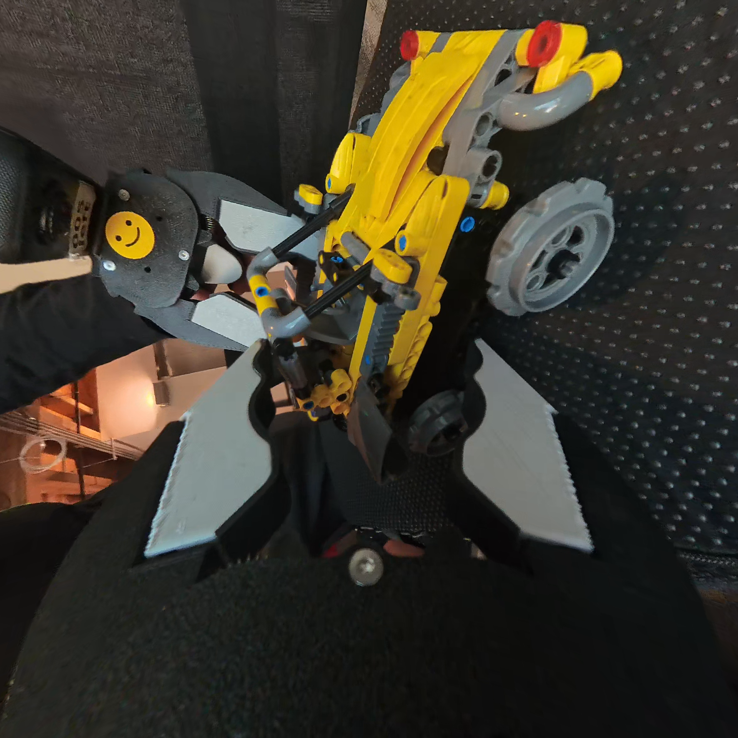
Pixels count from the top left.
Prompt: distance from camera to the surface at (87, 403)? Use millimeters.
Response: 4735 mm

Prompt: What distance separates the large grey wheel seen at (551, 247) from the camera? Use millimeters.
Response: 90 mm

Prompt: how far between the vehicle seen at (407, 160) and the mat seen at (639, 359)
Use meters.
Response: 0.09 m

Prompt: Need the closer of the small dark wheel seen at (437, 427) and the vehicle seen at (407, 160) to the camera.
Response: The vehicle

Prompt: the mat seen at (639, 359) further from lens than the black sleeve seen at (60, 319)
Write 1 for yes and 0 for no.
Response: 0

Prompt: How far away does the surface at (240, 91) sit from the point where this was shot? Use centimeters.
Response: 30 cm

